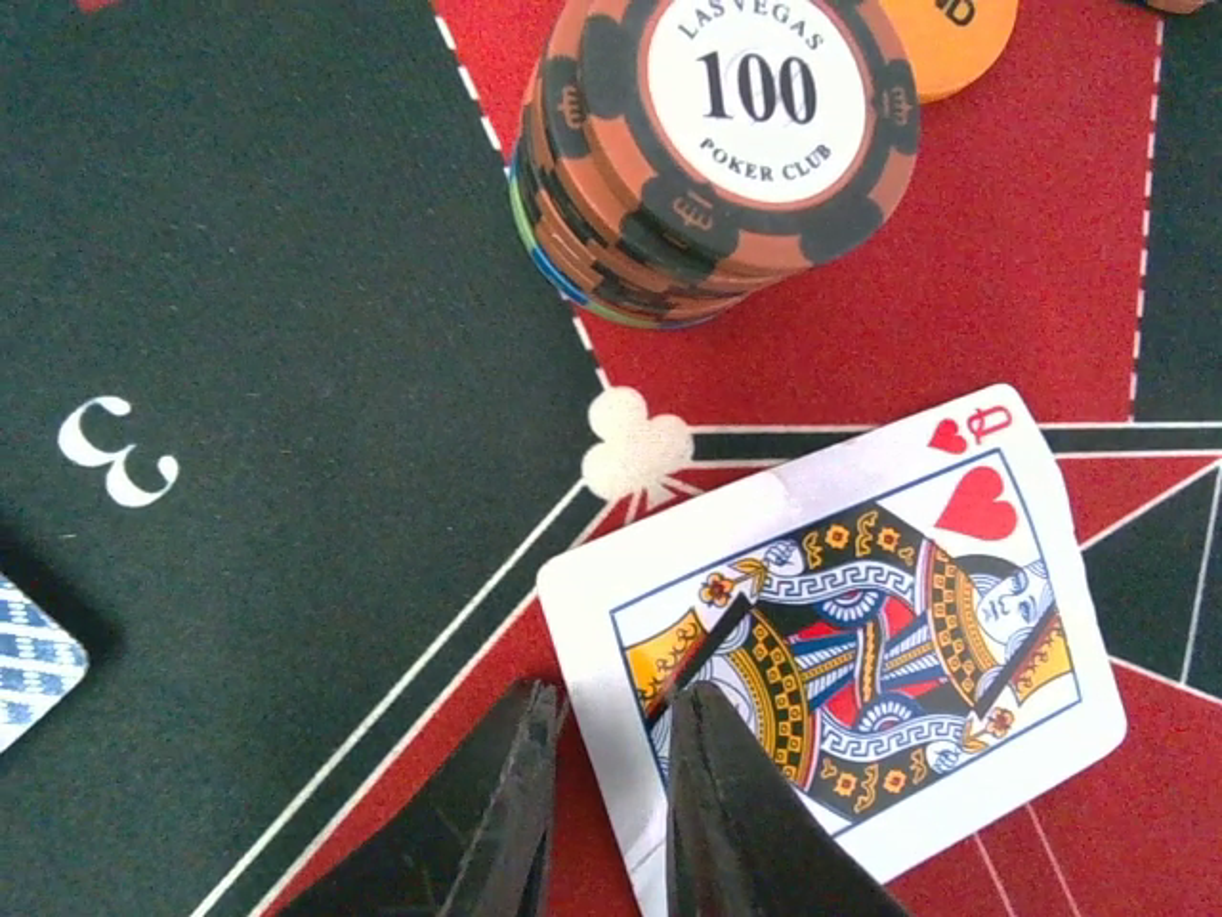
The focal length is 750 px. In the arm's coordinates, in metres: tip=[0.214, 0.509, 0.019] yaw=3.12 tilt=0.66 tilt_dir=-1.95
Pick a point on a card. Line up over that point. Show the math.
Card: at (881, 593)
Where the gripper would land: (615, 705)
Error right in the picture: about 0.041 m
Error up in the picture: about 0.014 m
Picture right, in the arm's axes = (cos(yaw), sin(yaw)) = (cos(3.12), sin(3.12)) = (-1.000, 0.022)
Picture up, in the arm's axes = (-sin(yaw), cos(yaw)) = (-0.022, -1.000)
Move = error right * picture right + error up * picture up = 0.041 * (-1.000, 0.022) + 0.014 * (-0.022, -1.000) = (-0.041, -0.013) m
Target = tip + move = (0.214, 0.509) + (-0.041, -0.013) = (0.173, 0.496) m
Length of the move = sqrt((-0.041)^2 + (-0.013)^2) = 0.043 m
Lined up to begin with (within 0.02 m)? 0.043 >= 0.02, so no
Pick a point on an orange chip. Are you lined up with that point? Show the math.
Orange chip: at (957, 39)
Where the gripper would land: (615, 705)
Error right in the picture: about 0.058 m
Error up in the picture: about 0.102 m
Picture right, in the arm's axes = (cos(yaw), sin(yaw)) = (cos(3.12), sin(3.12)) = (-1.000, 0.022)
Picture up, in the arm's axes = (-sin(yaw), cos(yaw)) = (-0.022, -1.000)
Move = error right * picture right + error up * picture up = 0.058 * (-1.000, 0.022) + 0.102 * (-0.022, -1.000) = (-0.060, -0.101) m
Target = tip + move = (0.214, 0.509) + (-0.060, -0.101) = (0.154, 0.408) m
Length of the move = sqrt((-0.060)^2 + (-0.101)^2) = 0.117 m
Lined up (within 0.02 m)? 0.117 >= 0.02, so no
